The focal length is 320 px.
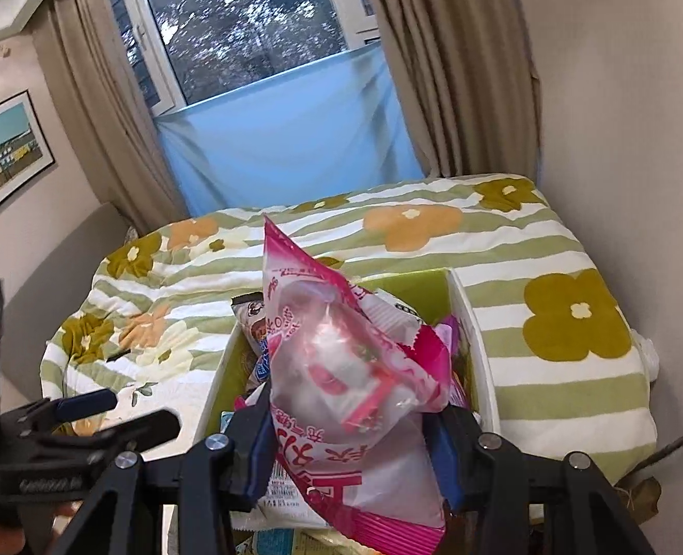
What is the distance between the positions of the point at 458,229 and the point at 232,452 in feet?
2.595

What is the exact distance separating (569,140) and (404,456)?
1072mm

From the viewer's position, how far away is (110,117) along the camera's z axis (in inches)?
39.85

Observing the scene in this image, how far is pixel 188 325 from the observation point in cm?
83.0

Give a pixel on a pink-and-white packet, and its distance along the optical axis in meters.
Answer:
(355, 361), 0.092 meters

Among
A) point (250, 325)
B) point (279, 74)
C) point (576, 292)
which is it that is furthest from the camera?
point (279, 74)

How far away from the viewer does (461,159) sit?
1.120 meters

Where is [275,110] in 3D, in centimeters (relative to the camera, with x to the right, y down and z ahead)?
(-28.2, -71.0, 119.3)

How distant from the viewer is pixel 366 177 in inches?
52.87

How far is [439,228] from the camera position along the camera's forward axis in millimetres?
788

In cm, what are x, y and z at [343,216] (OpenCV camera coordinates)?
(0.5, -18.2, 93.4)

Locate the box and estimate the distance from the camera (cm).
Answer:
(474, 341), 20.8 cm

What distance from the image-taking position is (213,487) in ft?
0.193

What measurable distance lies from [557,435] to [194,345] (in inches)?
32.62

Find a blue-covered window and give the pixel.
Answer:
(288, 134)

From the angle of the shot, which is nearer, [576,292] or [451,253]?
[576,292]

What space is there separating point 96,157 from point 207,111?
0.620 metres

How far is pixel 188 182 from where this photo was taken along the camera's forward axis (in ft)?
4.599

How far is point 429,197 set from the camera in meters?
0.964

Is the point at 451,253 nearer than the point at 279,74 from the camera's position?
Yes
